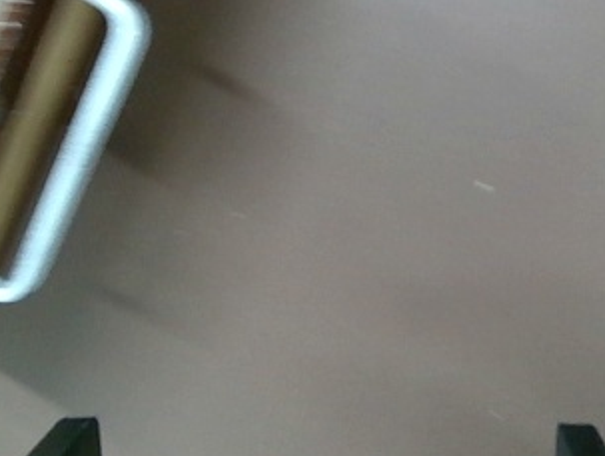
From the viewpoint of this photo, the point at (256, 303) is 0.531 meters away.
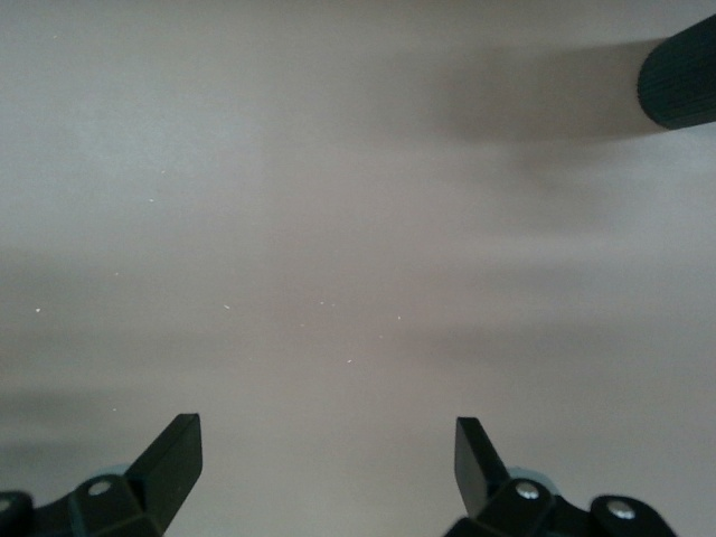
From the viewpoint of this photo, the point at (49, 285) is 0.496 meters away.
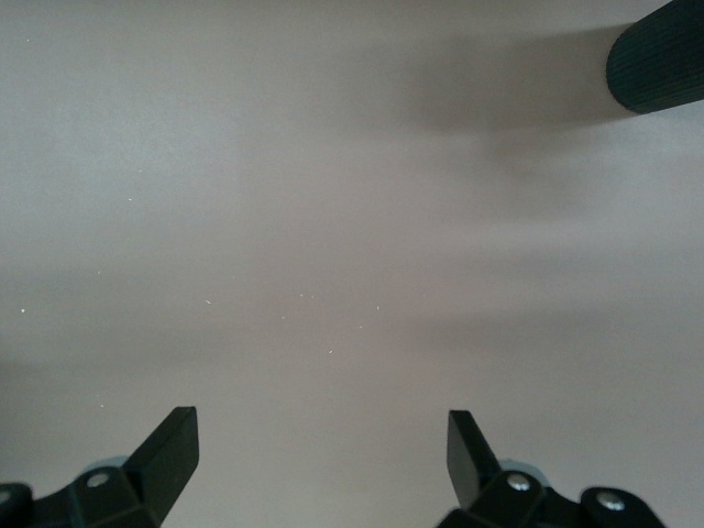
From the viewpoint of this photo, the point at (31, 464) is 0.543 meters away.
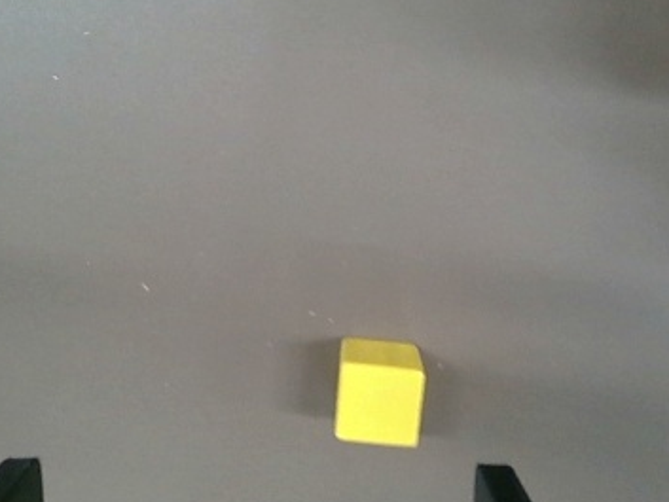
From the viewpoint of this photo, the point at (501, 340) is 0.486 meters away.
